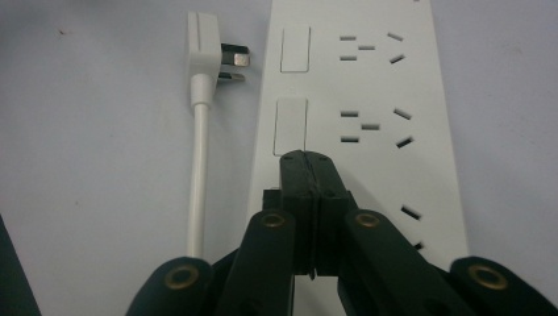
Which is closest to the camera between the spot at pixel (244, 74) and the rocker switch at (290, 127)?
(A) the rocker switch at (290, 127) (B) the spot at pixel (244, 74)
A

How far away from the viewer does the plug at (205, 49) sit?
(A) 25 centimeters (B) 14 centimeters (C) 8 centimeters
B

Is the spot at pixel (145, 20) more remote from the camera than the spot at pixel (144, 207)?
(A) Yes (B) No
A

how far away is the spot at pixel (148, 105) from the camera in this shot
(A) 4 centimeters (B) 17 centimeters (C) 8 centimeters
B

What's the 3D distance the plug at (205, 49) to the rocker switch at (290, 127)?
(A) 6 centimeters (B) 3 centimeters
A

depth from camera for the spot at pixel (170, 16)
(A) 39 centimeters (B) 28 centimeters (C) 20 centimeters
C

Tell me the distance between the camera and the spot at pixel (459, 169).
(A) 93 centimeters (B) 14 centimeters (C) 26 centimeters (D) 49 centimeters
B

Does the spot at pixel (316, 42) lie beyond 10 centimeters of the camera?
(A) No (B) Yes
B

